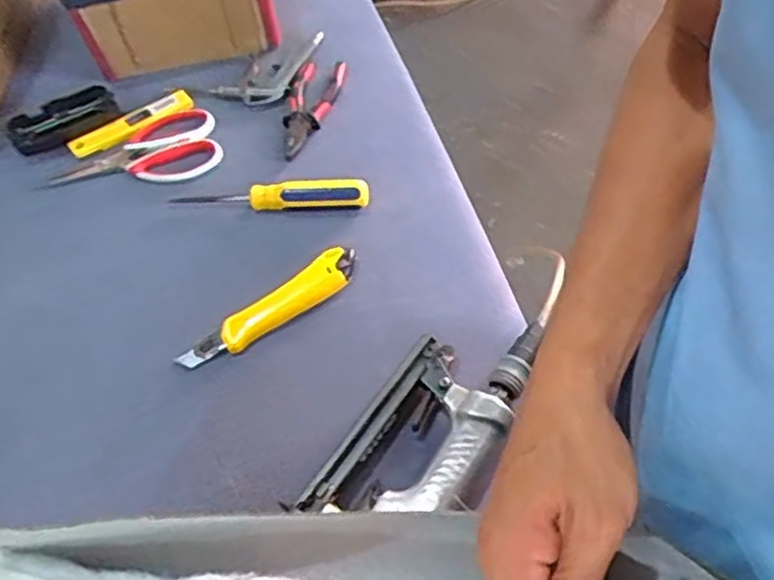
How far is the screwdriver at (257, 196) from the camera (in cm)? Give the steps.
Edge pixels: (169, 201), (370, 194)
True span across the view ≈ 19.7 cm
Apparent span = √((370 - 169)² + (201 - 194)²) = 201 px
Focal length ≈ 700 px
Distance = focal length × true span / apparent span = 700 × 19.7 / 201 = 68.6 cm
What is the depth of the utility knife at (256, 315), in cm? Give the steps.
Edge pixels: (186, 370), (355, 253)
True span across the view ≈ 18.1 cm
Apparent span = √((355 - 186)² + (370 - 253)²) = 206 px
Distance = focal length × true span / apparent span = 700 × 18.1 / 206 = 61.5 cm
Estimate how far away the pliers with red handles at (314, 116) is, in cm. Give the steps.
Edge pixels: (347, 69), (283, 145)
True span across the view ≈ 10.9 cm
Apparent span = √((347 - 283)² + (145 - 69)²) = 99 px
Distance = focal length × true span / apparent span = 700 × 10.9 / 99 = 77.1 cm
